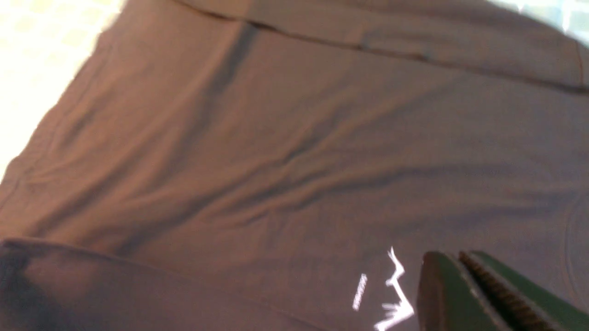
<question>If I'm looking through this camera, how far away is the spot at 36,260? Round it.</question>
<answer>44 cm.</answer>
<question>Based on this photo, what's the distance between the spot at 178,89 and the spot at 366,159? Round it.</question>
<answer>25 cm.</answer>
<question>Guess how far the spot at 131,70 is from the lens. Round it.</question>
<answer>58 cm.</answer>
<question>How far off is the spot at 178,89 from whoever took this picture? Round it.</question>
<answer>52 cm.</answer>
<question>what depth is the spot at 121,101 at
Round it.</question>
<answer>55 cm.</answer>
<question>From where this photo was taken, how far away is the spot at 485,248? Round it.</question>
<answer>36 cm.</answer>
